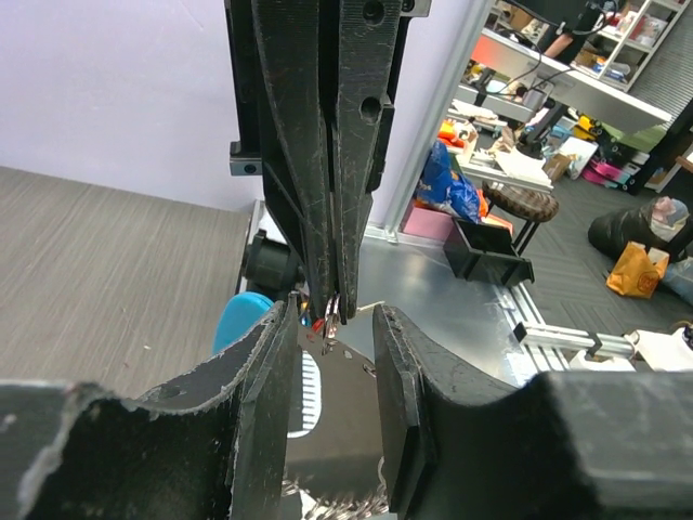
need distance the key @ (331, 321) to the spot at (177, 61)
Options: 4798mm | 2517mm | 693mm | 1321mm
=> 693mm
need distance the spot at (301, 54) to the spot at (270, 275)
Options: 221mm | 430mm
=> 430mm
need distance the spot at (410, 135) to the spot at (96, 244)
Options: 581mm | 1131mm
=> 581mm
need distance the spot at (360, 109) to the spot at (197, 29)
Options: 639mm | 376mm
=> 639mm
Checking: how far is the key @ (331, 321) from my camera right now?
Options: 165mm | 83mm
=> 165mm
